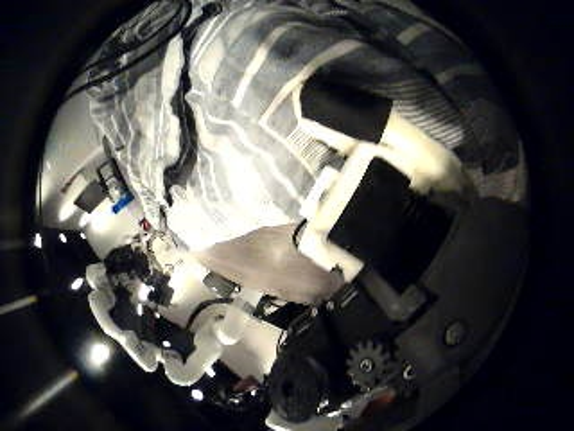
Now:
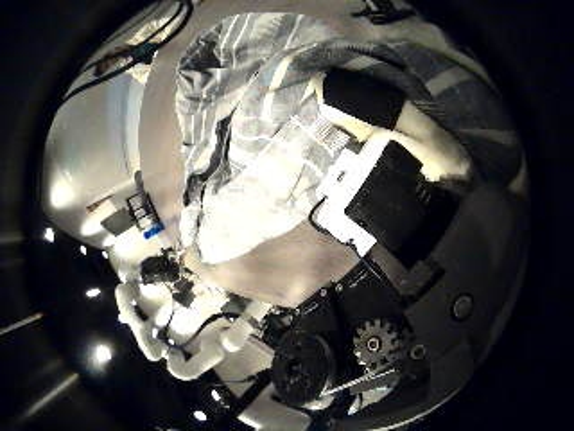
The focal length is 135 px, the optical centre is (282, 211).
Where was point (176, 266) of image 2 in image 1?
[143, 257]
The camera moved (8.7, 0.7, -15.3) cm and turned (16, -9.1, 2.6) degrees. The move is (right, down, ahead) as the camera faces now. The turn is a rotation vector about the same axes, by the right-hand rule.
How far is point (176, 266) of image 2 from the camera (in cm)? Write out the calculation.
Match in image 1: (143, 257)
Lens distortion: too large to triangulate
Depth by eye ≈ 39.8 cm
